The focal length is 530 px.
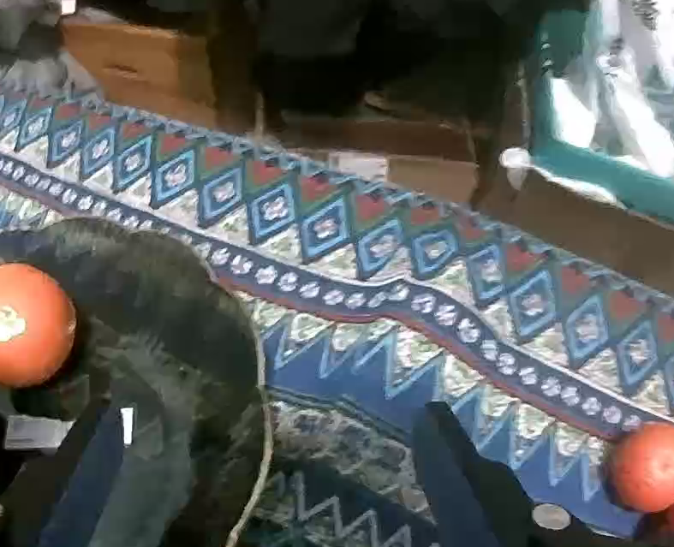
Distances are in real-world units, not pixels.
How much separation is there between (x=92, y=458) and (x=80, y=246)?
21.0 cm

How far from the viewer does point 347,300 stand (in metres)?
0.28

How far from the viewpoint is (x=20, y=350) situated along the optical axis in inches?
8.99

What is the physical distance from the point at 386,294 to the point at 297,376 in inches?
2.39

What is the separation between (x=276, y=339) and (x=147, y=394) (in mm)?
73

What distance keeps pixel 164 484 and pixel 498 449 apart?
0.16 meters

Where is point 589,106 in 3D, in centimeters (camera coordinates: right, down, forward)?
(26.6, -17.0, 48.5)

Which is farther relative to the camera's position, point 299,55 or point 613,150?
point 299,55

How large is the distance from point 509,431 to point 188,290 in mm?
173

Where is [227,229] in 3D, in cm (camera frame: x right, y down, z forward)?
(-6.6, -2.7, 31.5)

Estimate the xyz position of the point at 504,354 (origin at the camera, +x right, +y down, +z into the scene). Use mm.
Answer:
(88, 42, 265)

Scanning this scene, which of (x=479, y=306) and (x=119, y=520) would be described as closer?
(x=119, y=520)

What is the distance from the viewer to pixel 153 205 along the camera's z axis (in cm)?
32.7

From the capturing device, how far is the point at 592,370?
0.874ft

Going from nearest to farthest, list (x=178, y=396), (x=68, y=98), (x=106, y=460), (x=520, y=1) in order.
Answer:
(x=106, y=460) → (x=178, y=396) → (x=68, y=98) → (x=520, y=1)

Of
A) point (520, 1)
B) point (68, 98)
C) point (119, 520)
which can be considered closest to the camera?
point (119, 520)

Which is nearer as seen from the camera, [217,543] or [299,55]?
[217,543]

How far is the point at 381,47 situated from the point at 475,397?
0.51 metres

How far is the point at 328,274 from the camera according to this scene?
29.7cm

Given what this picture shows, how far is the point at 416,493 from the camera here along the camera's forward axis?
0.705 feet

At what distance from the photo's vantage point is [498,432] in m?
0.24

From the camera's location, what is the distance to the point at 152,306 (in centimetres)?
26.2

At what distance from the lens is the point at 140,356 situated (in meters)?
0.26
